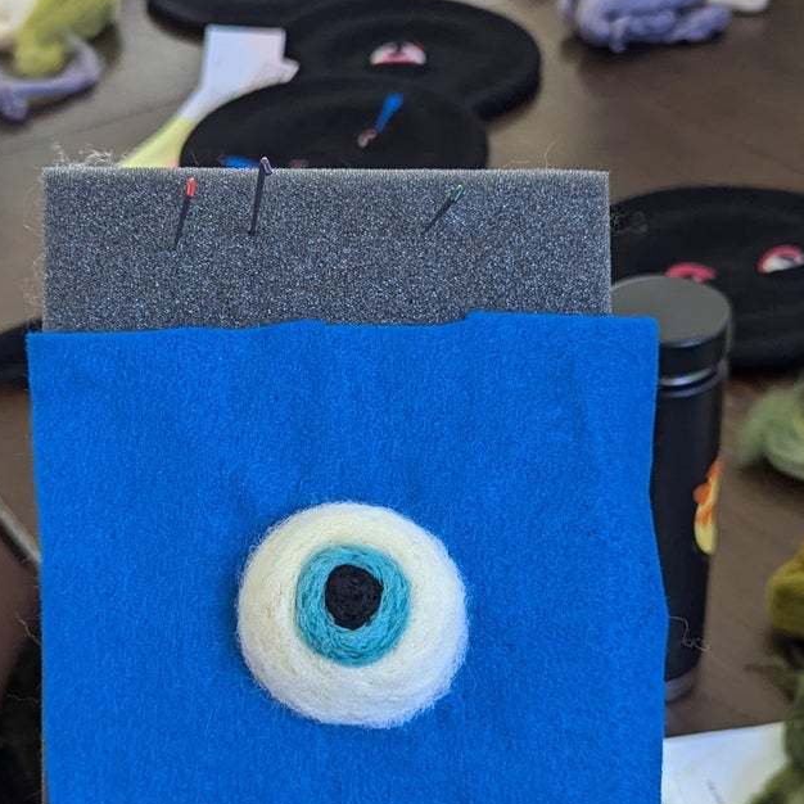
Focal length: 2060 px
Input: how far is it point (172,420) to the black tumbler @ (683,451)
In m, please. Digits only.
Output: 0.233
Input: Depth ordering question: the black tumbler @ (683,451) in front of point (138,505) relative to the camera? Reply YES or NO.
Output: NO
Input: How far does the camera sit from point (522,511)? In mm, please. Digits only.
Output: 607
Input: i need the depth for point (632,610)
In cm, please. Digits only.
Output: 61.1
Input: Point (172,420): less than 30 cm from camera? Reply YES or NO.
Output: NO
